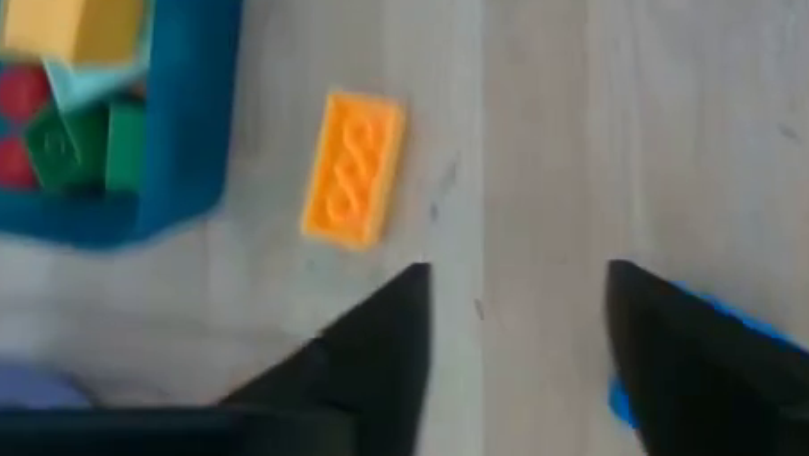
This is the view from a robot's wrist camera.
longest extent of the orange brick at x=363, y=120: 2.6 inches.
width of the orange brick at x=363, y=120: 1.3 inches.
